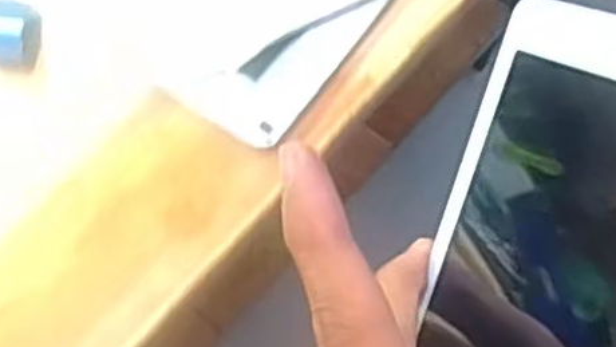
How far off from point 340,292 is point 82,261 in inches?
6.70

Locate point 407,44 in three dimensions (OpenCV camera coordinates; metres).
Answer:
(0.045, -0.061, 0.409)

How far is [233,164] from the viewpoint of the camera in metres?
0.362

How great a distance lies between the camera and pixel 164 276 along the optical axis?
0.340 metres

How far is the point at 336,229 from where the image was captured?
20.7 centimetres

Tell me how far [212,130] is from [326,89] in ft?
0.193

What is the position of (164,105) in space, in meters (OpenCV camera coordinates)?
(-0.065, -0.031, 0.373)

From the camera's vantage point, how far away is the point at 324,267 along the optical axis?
0.204 metres

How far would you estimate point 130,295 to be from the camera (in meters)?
0.334

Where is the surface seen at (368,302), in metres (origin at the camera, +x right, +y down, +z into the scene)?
(0.013, 0.029, 0.202)

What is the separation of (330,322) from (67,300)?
0.540 ft

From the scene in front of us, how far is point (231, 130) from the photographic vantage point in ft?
1.205

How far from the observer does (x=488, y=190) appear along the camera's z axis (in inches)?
28.48

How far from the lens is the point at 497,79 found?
0.851 feet

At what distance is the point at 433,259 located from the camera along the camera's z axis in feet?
0.898
